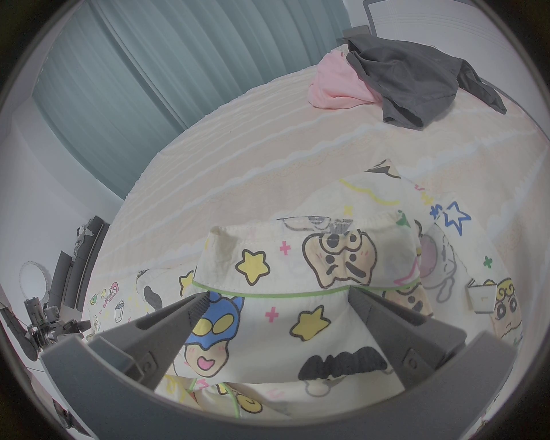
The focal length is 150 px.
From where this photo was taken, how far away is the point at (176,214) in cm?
20.4 centimeters from the camera.
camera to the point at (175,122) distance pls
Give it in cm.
105.3 centimeters or so.
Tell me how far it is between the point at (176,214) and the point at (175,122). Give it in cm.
They're about 144.9 centimeters apart.
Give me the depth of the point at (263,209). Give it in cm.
13.2 centimeters.
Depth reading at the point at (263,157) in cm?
About 18.4 centimeters from the camera.
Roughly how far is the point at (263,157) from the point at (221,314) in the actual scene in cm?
Approximately 17.6 centimeters.
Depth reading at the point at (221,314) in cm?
The point at (221,314) sits about 8.3 centimeters away.
